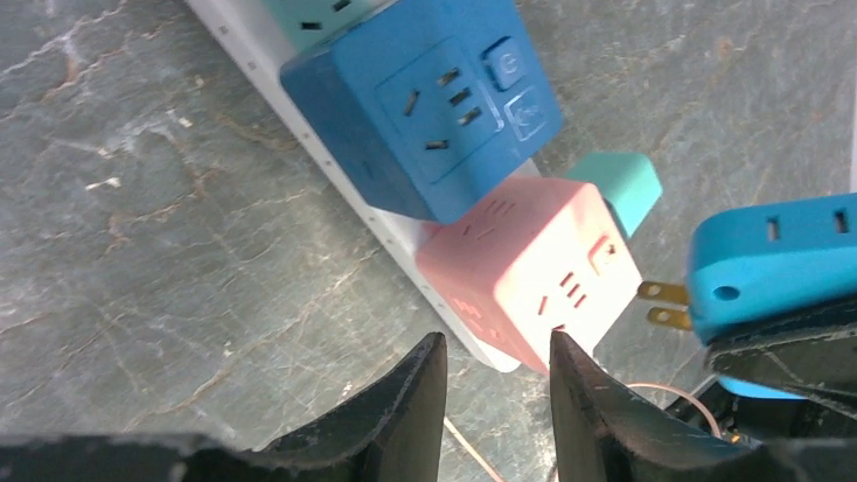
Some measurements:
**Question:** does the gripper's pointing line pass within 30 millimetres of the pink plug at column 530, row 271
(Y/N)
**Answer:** Y

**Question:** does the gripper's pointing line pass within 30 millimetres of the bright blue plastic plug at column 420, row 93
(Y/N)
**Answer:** N

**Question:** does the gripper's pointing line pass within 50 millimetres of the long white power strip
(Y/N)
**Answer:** N

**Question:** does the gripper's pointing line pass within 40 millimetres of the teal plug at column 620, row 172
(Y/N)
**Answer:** N

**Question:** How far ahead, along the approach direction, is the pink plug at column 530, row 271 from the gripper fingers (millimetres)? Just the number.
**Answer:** 36

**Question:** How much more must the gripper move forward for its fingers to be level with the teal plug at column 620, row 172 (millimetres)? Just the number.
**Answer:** 100

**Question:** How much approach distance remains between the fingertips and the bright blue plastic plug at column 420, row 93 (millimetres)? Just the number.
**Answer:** 48

